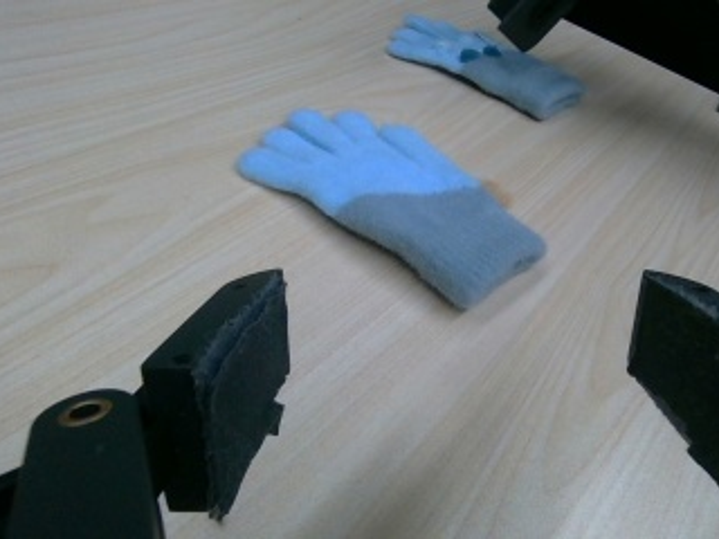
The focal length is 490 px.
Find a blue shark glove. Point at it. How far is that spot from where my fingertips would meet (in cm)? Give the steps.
Where the fingertips would meet: pixel (459, 302), depth ≈ 11.4 cm
Blue shark glove: pixel (506, 72), depth ≈ 31.0 cm
Forward = object depth - fingertip depth = 31.0 - 11.4 = 19.6 cm
Right of the fingertips ≈ 4.7 cm
Down from the fingertips ≈ -13.3 cm
Straight-line distance = sqrt(forward^2 + right^2 + down^2) = sqrt(19.6^2 + 4.7^2 + (-13.3)^2) = 24.1 cm
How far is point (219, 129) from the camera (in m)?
0.231
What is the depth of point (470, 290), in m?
0.177
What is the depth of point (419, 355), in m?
0.170
